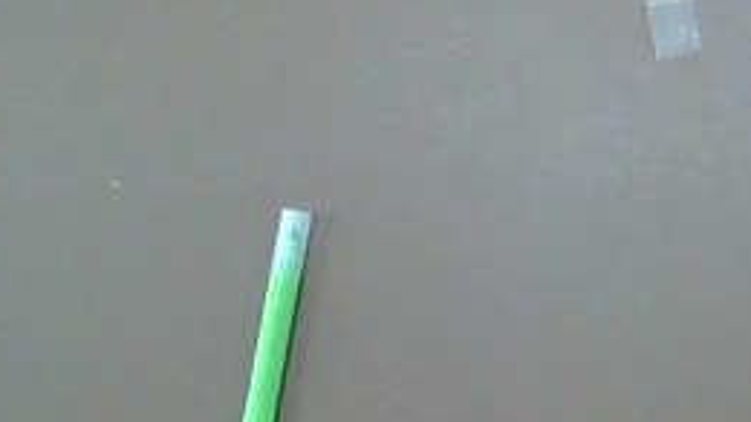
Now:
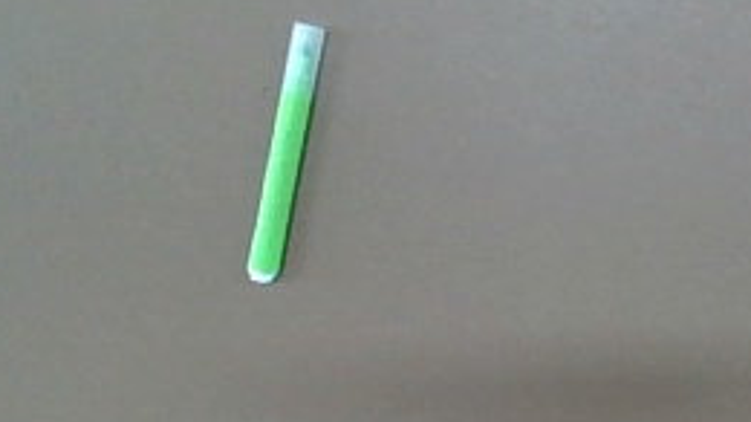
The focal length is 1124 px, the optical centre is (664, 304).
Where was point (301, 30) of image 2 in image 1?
[289, 215]
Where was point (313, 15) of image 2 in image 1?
[300, 201]
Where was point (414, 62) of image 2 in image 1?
[397, 240]
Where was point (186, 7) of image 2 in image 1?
[179, 199]
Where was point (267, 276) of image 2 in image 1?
out of view
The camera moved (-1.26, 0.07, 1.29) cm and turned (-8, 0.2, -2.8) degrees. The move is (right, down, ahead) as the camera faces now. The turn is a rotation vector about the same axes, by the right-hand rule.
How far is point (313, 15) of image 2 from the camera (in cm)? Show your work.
Same point in image 1: (300, 201)
Lens distortion: small
With the camera's turn undone = (300, 201) rotated by (8, -0.2, 2.8) degrees = (296, 21)
Disparity in x = 296 − 313 = -17 px
Pixels from centre = 296 − 664 = -368 px
Depth = (focal length × move right − pixels from centre × move ahead) / disparity = (1124 × (-1.26) − (-368) × 1.29) / (-17) = (-1416.24 − (-474.72)) / (-17) = -941.52 / (-17) = 55.4 cm
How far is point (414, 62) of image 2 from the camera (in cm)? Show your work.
Same point in image 1: (397, 240)
Lens distortion: small
With the camera's turn undone = (397, 240) rotated by (8, -0.2, 2.8) degrees = (395, 67)
Disparity in x = 395 − 414 = -19 px
Pixels from centre = 395 − 664 = -269 px
Depth = (focal length × move right − pixels from centre × move ahead) / disparity = (1124 × (-1.26) − (-269) × 1.29) / (-19) = (-1416.24 − (-347.01)) / (-19) = -1069.23 / (-19) = 56.3 cm
